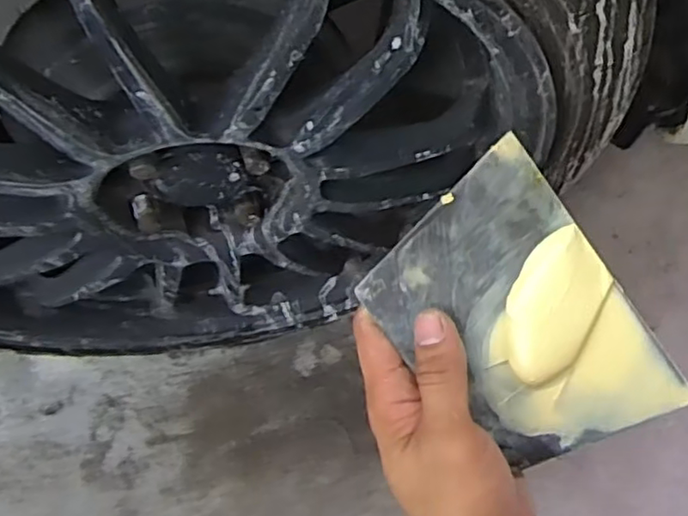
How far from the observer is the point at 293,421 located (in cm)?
68.7

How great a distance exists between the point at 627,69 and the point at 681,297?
468 mm

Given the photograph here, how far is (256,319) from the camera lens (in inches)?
25.13

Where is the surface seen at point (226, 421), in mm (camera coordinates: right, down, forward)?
(-124, 174, 682)

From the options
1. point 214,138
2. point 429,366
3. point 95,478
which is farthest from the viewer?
point 95,478

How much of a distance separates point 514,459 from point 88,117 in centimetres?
28.1

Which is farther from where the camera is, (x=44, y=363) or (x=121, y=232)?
(x=44, y=363)

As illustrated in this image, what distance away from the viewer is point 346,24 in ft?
1.470

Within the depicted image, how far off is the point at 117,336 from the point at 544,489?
477mm

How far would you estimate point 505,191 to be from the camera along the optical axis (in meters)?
0.286

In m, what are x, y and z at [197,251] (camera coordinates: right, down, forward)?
(-0.113, -0.005, 0.503)

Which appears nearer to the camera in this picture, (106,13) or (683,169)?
(106,13)

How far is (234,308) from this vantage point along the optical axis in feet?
2.080

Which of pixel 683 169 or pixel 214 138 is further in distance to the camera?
pixel 683 169

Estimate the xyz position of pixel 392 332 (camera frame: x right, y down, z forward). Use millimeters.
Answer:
(23, 35, 299)

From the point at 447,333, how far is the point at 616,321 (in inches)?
3.01

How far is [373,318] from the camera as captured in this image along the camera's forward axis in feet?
0.979

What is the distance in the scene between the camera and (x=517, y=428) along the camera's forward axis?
0.298m

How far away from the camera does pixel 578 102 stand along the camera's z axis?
0.382 m

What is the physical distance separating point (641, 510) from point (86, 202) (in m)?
0.617

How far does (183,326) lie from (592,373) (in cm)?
44.2

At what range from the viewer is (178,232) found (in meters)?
0.498

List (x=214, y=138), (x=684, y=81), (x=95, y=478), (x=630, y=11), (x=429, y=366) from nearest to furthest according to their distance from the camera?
1. (x=429, y=366)
2. (x=630, y=11)
3. (x=214, y=138)
4. (x=684, y=81)
5. (x=95, y=478)
